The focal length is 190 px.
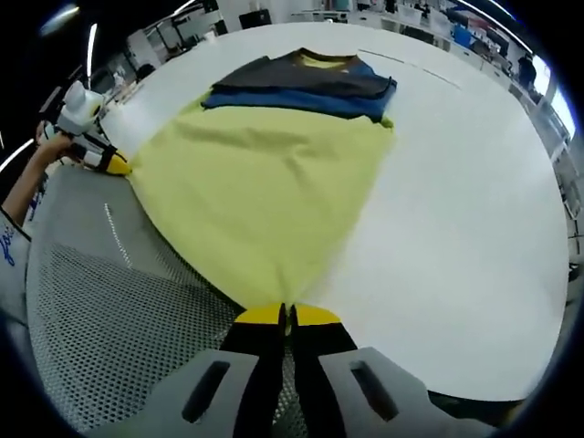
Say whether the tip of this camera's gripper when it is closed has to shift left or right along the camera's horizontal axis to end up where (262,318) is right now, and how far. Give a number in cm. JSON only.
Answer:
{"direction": "left", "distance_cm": 2.5}

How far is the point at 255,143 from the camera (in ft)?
0.701

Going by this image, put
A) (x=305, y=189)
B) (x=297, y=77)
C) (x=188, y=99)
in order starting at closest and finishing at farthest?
1. (x=305, y=189)
2. (x=297, y=77)
3. (x=188, y=99)

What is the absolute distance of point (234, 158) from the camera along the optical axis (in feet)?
0.696

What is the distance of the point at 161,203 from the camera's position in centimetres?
20.4

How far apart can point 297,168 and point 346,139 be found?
0.066 meters

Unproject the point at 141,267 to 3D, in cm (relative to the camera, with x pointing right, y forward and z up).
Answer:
(-17.4, 17.6, -5.8)

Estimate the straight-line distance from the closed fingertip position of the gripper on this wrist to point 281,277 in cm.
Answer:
2.4

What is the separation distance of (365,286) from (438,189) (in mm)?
128

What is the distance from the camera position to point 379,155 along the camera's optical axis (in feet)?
0.581

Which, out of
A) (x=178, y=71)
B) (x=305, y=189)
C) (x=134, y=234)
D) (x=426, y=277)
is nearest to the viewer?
(x=426, y=277)

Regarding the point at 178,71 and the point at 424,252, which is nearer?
the point at 424,252

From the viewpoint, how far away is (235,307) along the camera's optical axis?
14.5 cm

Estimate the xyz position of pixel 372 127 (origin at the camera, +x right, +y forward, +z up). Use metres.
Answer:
(0.098, 0.192, 0.107)

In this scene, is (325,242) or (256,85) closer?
(325,242)

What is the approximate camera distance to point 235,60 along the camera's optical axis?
417 millimetres

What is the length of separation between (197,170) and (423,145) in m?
0.280

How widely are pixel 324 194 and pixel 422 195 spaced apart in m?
0.099

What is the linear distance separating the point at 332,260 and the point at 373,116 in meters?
0.180

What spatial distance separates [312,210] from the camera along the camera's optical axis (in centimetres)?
16.5

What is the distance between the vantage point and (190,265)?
0.173m

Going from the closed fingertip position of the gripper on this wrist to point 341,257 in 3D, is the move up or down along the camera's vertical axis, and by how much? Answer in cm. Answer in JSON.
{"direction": "up", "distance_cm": 2.5}

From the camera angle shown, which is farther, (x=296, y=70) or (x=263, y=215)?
(x=296, y=70)

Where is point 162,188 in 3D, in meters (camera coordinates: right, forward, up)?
(-0.167, 0.215, 0.041)

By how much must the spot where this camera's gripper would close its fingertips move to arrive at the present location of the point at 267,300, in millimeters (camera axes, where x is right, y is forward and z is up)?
(-26, 2, -3)

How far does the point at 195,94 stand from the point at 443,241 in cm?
52.2

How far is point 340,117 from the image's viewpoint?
214 mm
